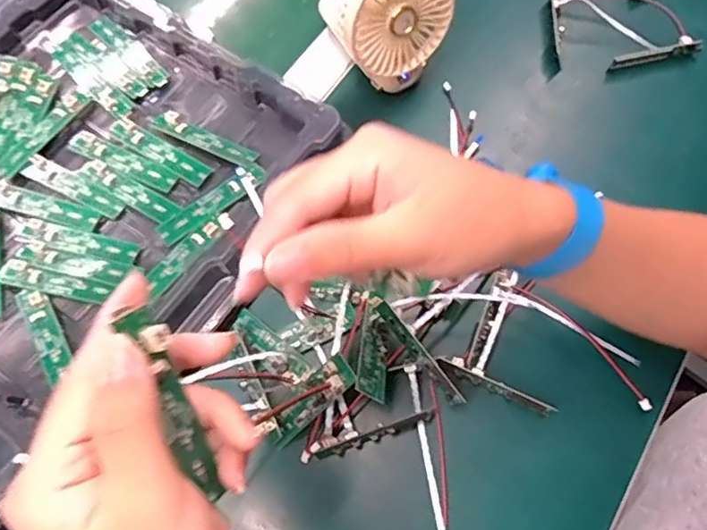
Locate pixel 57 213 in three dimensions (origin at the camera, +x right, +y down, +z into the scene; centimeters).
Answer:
(-20.4, -3.6, 42.2)

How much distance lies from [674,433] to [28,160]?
1.517ft

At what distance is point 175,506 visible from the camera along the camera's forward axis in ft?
0.608

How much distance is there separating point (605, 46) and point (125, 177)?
410 millimetres

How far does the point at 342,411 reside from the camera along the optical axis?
370mm

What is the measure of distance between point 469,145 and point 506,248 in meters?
0.248

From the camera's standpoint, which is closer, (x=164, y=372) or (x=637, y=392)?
(x=164, y=372)

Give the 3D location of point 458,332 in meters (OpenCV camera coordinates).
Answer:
(0.077, 0.048, 0.395)

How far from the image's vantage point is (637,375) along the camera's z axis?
37.3 centimetres

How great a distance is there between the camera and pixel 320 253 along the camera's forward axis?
0.670ft

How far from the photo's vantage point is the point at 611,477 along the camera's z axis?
1.135 feet

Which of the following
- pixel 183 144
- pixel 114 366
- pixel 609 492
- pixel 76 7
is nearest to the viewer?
pixel 114 366

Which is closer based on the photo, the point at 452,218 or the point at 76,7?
the point at 452,218

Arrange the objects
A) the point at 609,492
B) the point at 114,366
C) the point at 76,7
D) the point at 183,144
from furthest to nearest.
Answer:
1. the point at 76,7
2. the point at 183,144
3. the point at 609,492
4. the point at 114,366

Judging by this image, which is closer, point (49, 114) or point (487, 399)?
point (487, 399)

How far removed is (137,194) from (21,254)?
8.2 cm

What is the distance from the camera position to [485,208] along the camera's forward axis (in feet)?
0.710

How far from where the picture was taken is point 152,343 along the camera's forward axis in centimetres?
20.9

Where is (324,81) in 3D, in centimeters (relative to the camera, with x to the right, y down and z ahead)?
(-2.2, -15.3, 47.5)

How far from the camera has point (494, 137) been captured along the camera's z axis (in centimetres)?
44.7

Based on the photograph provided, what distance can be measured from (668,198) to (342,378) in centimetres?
29.5

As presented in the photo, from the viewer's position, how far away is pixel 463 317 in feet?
1.301

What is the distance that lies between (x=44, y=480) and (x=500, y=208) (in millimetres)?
181
